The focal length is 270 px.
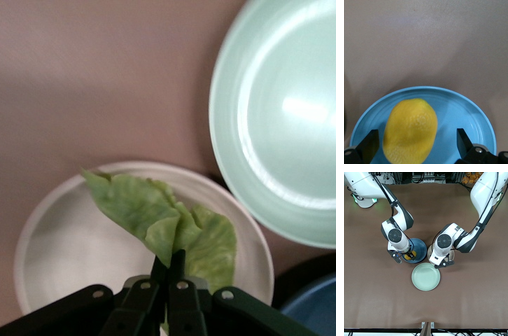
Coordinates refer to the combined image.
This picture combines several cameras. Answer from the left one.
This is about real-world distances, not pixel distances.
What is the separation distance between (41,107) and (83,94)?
0.034 m

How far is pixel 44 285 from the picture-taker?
22.6cm

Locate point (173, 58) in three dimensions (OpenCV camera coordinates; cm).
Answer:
(0.4, -7.9, 19.6)

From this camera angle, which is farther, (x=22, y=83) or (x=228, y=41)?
(x=22, y=83)

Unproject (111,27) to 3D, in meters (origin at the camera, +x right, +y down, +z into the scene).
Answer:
(-0.040, -0.099, 0.195)

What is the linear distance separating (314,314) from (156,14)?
0.278 meters

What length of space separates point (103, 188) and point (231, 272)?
0.095 metres

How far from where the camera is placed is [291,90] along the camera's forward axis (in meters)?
0.188

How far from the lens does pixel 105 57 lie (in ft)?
0.655

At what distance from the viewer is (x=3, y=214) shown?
0.233 m

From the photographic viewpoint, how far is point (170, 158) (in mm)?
211

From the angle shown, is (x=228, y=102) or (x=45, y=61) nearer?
(x=228, y=102)

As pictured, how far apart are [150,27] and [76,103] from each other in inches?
3.04

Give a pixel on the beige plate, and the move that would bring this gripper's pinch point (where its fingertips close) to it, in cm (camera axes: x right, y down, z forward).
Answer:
[59,245], offset (-8.8, -0.1, 5.9)

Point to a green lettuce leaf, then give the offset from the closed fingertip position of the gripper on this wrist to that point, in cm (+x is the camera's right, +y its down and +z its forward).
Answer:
(165, 224), offset (-0.3, -3.3, -1.7)

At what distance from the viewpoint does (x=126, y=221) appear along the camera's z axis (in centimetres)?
15.8

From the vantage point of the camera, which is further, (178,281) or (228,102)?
(228,102)

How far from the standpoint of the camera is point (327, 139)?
195mm

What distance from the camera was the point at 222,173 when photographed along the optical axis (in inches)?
7.05
